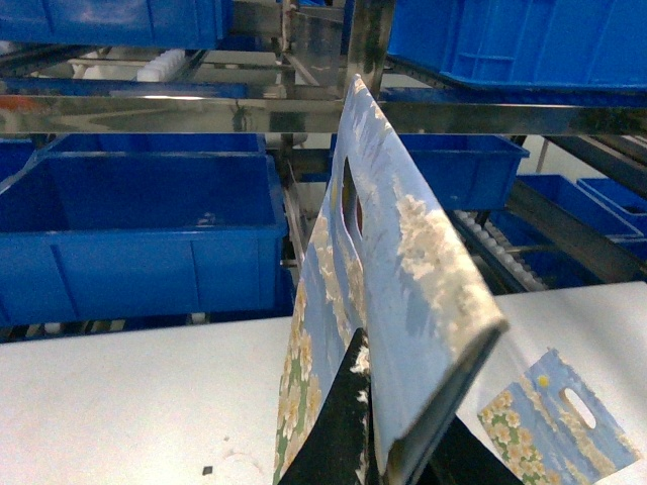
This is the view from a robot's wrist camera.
1. What is the distance between the point at (494, 393) and the point at (443, 288), measured point to point, in centimetres? Round it.
Just about 58 cm.
2. Please tell me whether the point at (228, 465) or the point at (494, 393) is farther from the camera.
the point at (494, 393)
3. Estimate the camera's range to the point at (160, 309). Answer in centimetres. Round it.
Maybe 65 cm.
4. Check whether the distance from the camera to the point at (493, 450) is below 20 cm. (Y/N)
N
5. The point at (553, 415) vs the point at (50, 327): is the first one farther from the camera? (Y/N)
N
6. Find the real distance, not the image one, between the point at (228, 465) and the point at (553, 415). Answer in centimetres. Round it.
37 cm
